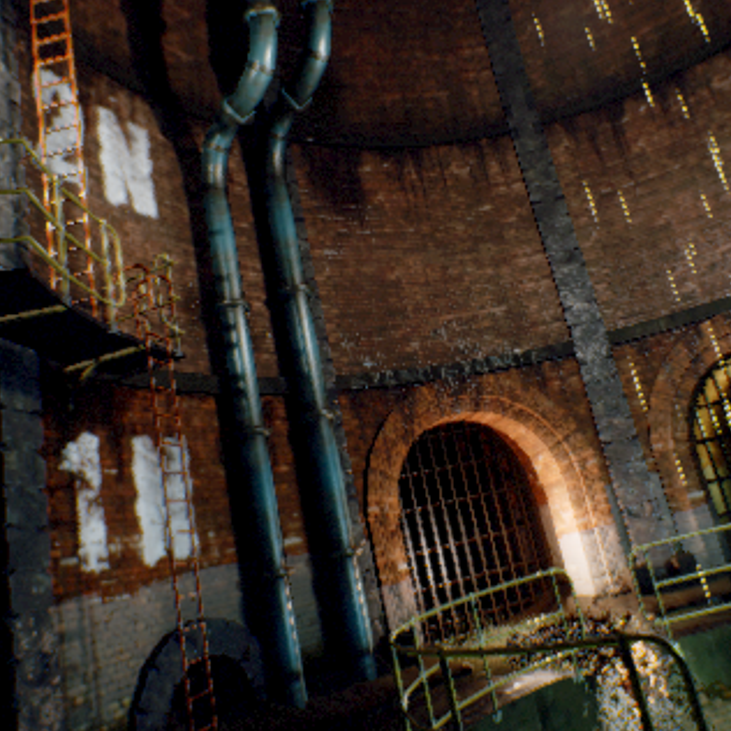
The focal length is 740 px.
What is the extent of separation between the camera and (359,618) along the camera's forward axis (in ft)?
36.8

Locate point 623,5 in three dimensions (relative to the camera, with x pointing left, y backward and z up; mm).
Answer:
(-5494, -14658, 7641)

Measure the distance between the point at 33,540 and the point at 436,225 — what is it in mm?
9542

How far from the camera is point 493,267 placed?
14612mm

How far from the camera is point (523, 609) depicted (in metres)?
15.6

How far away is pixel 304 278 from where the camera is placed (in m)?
12.7

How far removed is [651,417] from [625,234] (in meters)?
3.69

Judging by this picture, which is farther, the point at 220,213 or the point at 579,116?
the point at 579,116

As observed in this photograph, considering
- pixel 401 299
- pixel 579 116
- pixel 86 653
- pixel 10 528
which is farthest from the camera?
pixel 579 116

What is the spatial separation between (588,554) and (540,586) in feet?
9.87

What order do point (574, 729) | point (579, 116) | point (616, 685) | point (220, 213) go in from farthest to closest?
point (579, 116) → point (220, 213) → point (616, 685) → point (574, 729)

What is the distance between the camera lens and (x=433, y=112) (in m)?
15.4

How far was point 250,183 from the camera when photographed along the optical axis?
13331 millimetres

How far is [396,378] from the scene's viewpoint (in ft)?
44.1

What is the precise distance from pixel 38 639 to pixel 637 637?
19.4ft

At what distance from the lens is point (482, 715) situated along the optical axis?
827 centimetres

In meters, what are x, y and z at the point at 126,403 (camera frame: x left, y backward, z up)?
(3.03, -10.02, -0.45)

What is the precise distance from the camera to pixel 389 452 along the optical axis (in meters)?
12.9

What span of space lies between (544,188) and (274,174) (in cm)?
555

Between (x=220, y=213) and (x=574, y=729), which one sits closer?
(x=574, y=729)

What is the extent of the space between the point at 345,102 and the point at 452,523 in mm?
12514

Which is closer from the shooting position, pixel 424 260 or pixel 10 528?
pixel 10 528

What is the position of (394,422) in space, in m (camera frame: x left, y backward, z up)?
(-0.58, -13.13, -0.95)
